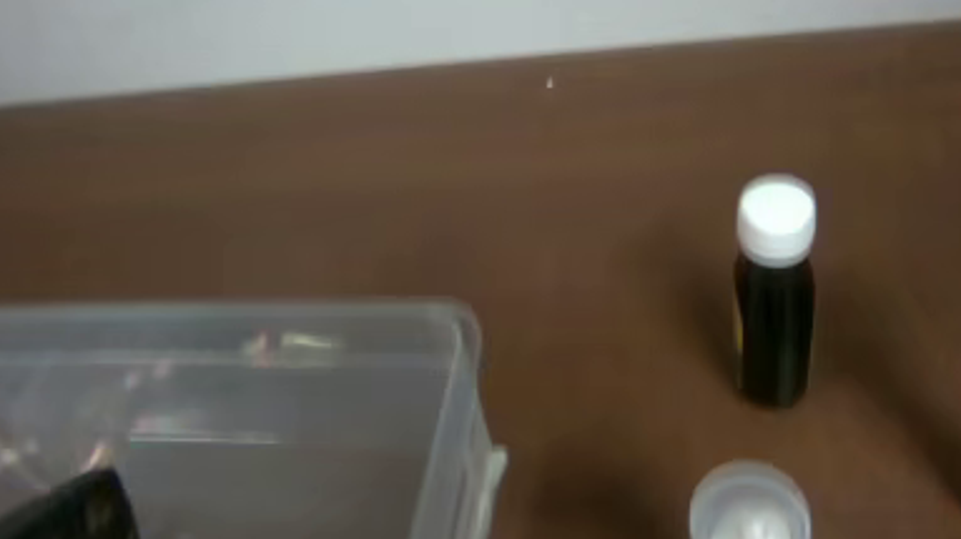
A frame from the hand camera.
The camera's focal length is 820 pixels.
Question: Is the white bottle at 746,515 inside a full-height crop that spans from the image's left edge to the gripper?
Answer: no

Question: If an object sitting exactly at the photo's centre swapped places with the dark bottle at 774,282, which way would the dark bottle at 774,282 move, right or left?
Answer: left

Question: If the image is covered over from the top downward, is the white cap at 779,201 hidden before the white bottle at 746,515?
Answer: yes

